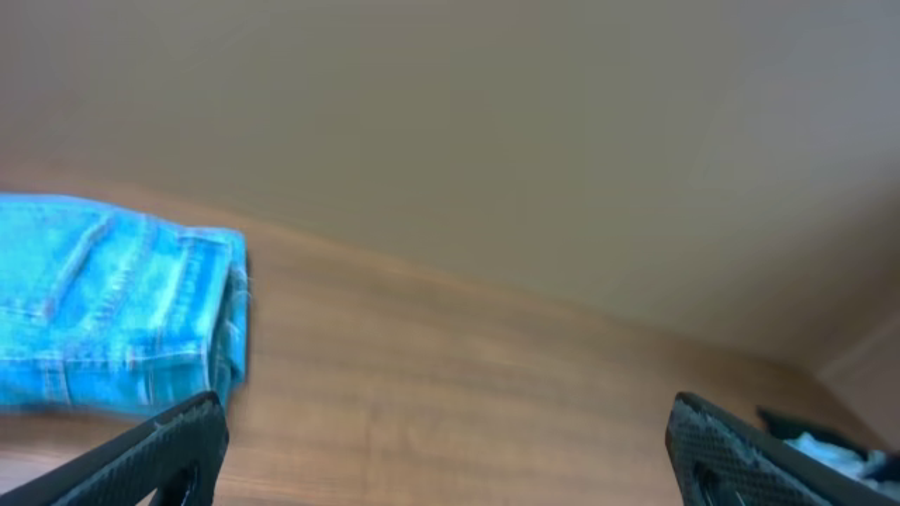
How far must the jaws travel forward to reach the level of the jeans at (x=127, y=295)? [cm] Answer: 24.0cm
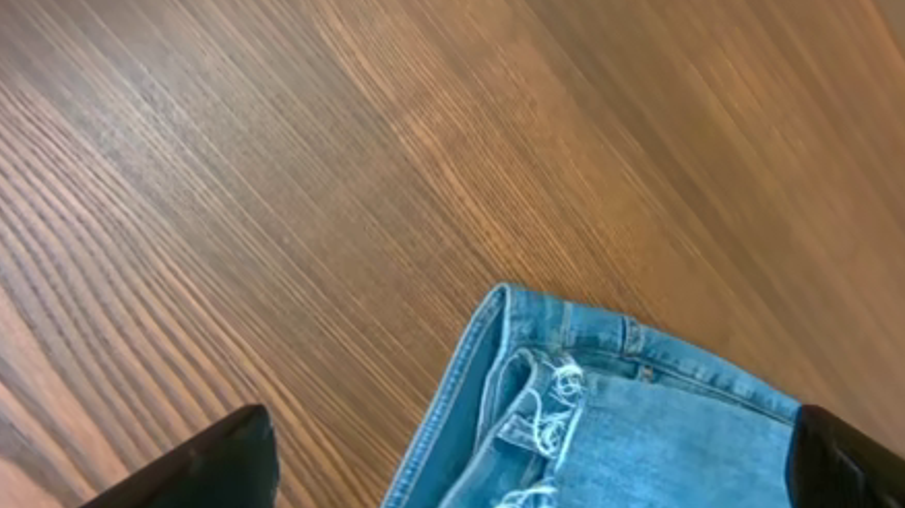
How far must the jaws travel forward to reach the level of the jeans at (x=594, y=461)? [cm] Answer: 18.0cm
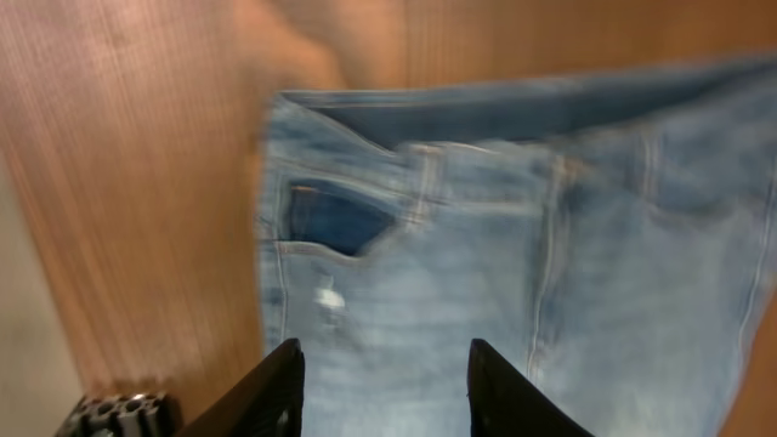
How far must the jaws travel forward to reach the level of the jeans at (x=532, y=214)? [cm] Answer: 19.8cm
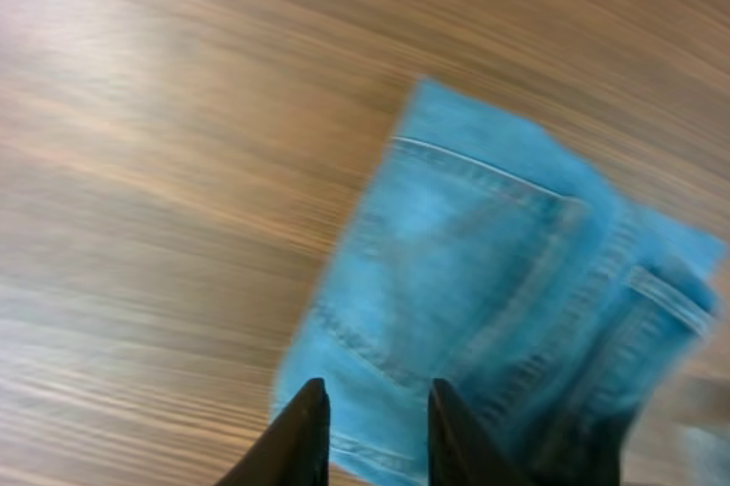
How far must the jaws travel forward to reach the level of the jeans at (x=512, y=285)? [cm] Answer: 21.1cm
